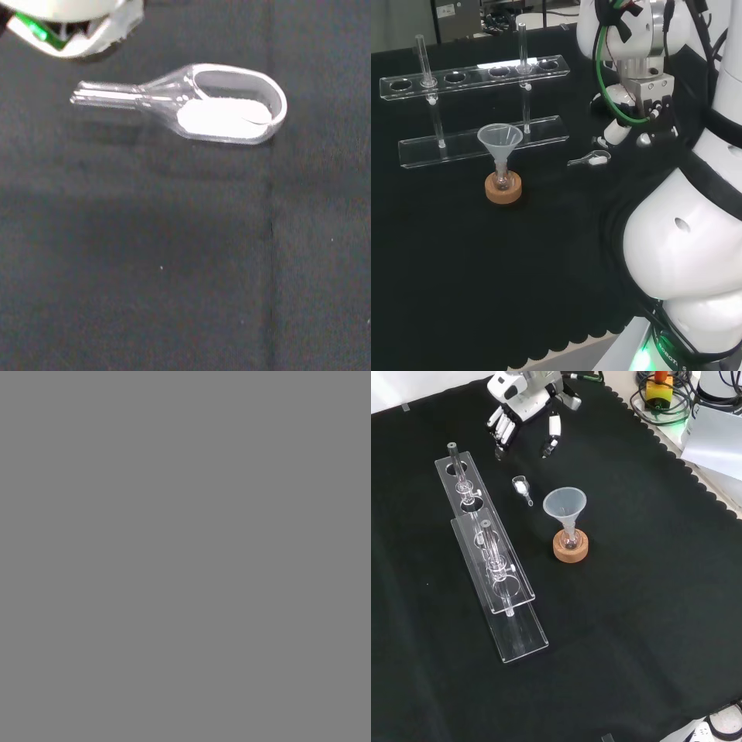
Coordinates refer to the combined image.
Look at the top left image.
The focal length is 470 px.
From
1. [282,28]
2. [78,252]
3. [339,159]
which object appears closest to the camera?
[78,252]

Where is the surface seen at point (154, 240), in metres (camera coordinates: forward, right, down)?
(0.203, -0.014, 0.024)

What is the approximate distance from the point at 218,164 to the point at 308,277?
67 mm

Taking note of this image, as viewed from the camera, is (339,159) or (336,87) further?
(336,87)

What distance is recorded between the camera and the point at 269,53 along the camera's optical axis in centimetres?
26.6

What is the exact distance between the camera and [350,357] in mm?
172

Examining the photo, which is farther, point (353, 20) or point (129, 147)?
point (353, 20)

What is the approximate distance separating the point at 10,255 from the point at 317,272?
0.423ft

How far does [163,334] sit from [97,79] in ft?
0.484

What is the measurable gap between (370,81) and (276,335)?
146 mm

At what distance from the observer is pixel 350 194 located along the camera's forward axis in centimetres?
21.1

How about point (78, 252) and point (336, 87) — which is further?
point (336, 87)

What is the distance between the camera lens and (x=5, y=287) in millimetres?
195

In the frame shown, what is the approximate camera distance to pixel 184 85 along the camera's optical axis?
0.229m

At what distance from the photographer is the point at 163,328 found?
0.182 meters

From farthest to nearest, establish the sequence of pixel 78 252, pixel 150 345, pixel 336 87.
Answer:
pixel 336 87 → pixel 78 252 → pixel 150 345

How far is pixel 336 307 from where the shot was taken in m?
0.183

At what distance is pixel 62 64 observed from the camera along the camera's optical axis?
0.270 m

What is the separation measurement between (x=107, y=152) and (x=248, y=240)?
83mm

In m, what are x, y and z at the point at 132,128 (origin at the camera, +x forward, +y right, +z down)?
(0.240, -0.027, -0.029)

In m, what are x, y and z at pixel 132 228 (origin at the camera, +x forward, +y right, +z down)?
(0.207, -0.023, 0.019)

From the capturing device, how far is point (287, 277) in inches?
7.52

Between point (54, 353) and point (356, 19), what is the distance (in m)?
0.240
